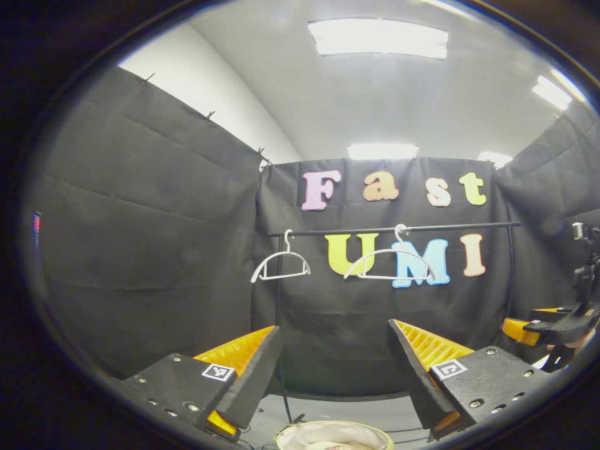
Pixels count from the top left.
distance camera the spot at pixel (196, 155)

107 cm.

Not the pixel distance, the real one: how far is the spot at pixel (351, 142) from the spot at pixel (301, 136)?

76 cm.

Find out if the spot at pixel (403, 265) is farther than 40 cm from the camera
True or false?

True.

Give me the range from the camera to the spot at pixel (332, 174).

142 cm.

